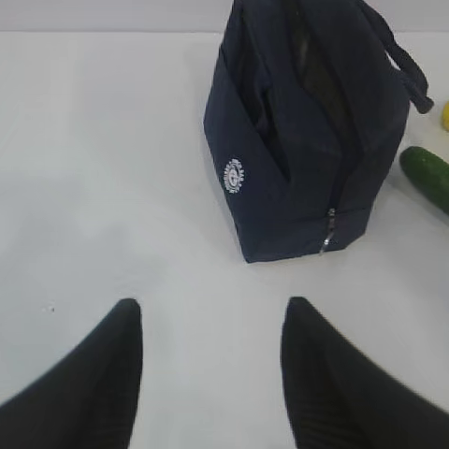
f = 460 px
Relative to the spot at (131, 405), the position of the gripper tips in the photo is higher.
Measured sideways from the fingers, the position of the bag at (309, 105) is 2.8 inches right.
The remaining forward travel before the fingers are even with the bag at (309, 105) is 9.3 inches.
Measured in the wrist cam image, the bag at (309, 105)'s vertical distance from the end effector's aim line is 0.9 inches up.
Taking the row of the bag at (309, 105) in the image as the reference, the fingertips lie below it.
